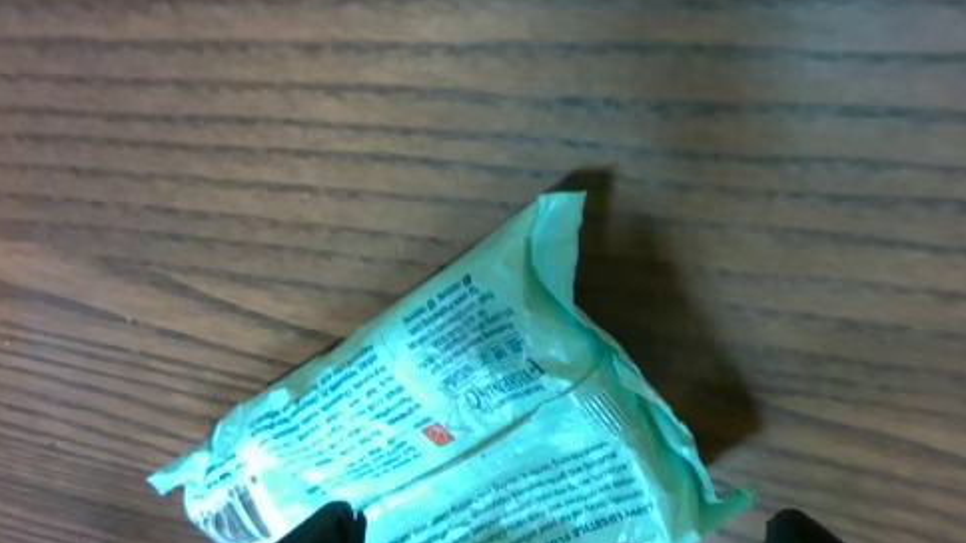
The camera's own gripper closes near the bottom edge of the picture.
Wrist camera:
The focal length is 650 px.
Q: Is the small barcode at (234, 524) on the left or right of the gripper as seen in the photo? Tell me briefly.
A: The small barcode at (234, 524) lies to the gripper's left.
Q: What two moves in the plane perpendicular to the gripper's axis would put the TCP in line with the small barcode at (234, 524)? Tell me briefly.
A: Move the gripper 7.6 cm left and 3.2 cm down.
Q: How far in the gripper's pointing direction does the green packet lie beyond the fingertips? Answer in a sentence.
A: Depth-wise, along the approach, the green packet lies in front of the fingers by 3.2 cm.
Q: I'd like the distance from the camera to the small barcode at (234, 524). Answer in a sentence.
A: The small barcode at (234, 524) appears at a camera distance of 14.2 cm.
